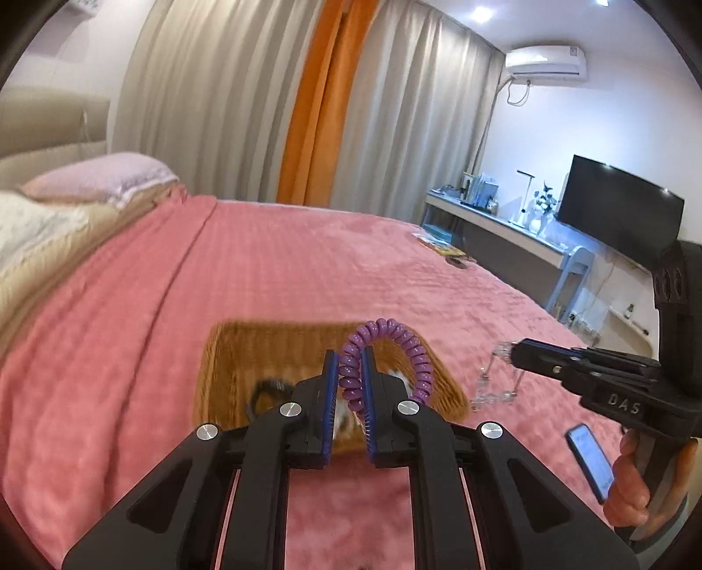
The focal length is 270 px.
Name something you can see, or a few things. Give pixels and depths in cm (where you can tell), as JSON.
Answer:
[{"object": "purple spiral band", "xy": [395, 347]}, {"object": "monitor", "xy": [623, 211]}, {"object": "phone", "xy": [590, 461]}, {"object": "stand", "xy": [499, 397]}, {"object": "woven basket", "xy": [228, 351], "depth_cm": 31.3}]

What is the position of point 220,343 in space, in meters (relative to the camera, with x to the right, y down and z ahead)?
(-0.157, 0.063, 0.295)

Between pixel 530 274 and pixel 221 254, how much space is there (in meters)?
1.80

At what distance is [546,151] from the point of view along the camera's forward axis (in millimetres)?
1509

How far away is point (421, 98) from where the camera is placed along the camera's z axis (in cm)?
179.5

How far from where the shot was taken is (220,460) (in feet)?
0.19

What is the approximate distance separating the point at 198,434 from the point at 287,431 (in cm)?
2.8

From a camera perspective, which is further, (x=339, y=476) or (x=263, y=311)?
(x=263, y=311)

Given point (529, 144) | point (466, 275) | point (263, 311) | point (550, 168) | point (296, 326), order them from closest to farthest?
point (296, 326) → point (263, 311) → point (466, 275) → point (550, 168) → point (529, 144)

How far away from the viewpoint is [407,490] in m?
0.22

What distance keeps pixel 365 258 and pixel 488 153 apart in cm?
213.9

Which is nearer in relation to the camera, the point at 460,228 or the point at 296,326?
the point at 296,326

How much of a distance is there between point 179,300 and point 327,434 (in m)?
0.46

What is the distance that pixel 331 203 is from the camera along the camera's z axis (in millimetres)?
2051

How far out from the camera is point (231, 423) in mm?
243

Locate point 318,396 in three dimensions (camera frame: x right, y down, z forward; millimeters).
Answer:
(-11, 37, 89)

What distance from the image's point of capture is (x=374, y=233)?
1138mm

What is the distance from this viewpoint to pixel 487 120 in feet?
6.48
